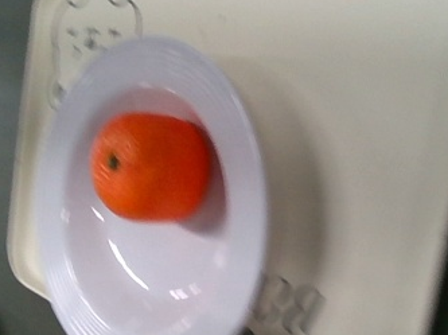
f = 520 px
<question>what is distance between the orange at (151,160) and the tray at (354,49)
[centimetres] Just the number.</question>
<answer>12.5</answer>
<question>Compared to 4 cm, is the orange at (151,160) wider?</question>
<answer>Yep</answer>
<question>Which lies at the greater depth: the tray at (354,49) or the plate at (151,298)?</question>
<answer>plate</answer>
